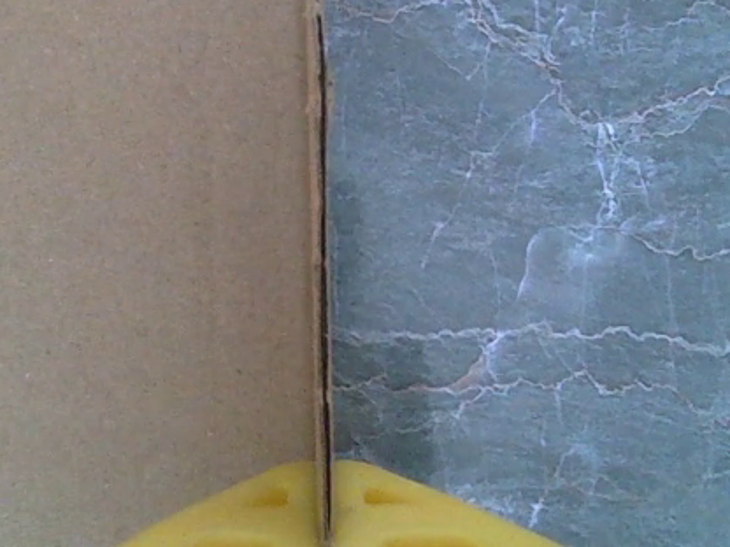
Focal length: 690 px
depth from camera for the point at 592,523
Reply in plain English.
From the look of it, the point at 592,523 is 13.2 centimetres from the camera.
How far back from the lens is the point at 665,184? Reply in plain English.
The distance from the camera to the point at 665,184 is 13.1 centimetres.
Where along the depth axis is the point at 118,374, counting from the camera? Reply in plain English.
Measured from the camera, the point at 118,374 is 11.3 centimetres away.
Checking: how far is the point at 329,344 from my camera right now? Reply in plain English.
From the look of it, the point at 329,344 is 12.1 centimetres from the camera.
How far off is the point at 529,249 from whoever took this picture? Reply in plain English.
From the viewpoint of this photo, the point at 529,249 is 12.8 centimetres away.
